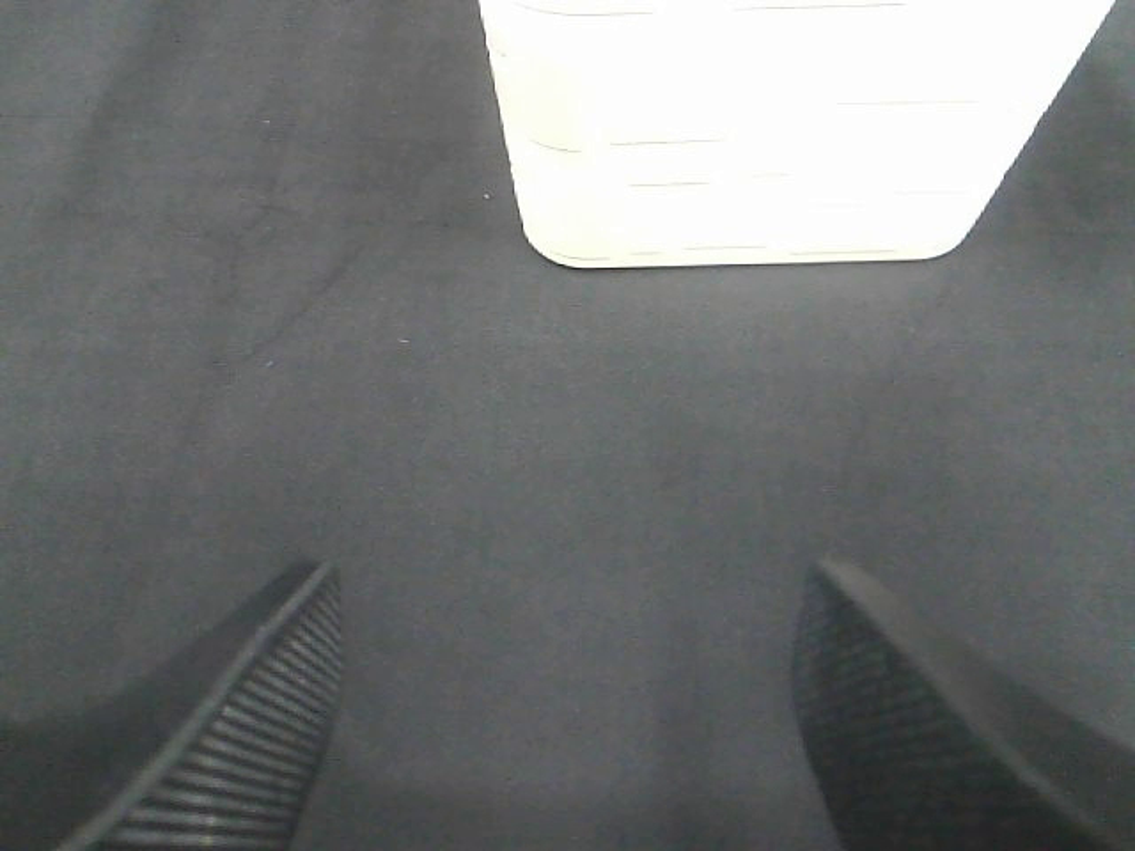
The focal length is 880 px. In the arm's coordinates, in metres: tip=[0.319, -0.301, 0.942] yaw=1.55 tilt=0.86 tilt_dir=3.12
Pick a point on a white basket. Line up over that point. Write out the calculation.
White basket: at (782, 124)
Where the gripper would land: (554, 780)
Gap right in the picture ~ 0.087 m
Gap up in the picture ~ 0.226 m
Picture right, in the arm's axes = (cos(yaw), sin(yaw)) = (cos(1.55), sin(1.55)) = (0.021, 1.000)
Picture up, in the arm's axes = (-sin(yaw), cos(yaw)) = (-1.000, 0.021)
Move = gap right * picture right + gap up * picture up = 0.087 * (0.021, 1.000) + 0.226 * (-1.000, 0.021) = (-0.224, 0.092) m
Target = tip + move = (0.319, -0.301) + (-0.224, 0.092) = (0.095, -0.209) m
Distance to move = sqrt((-0.224)**2 + 0.092**2) = 0.242 m
Lined up to begin with (within 0.02 m)? 0.242 >= 0.02, so no
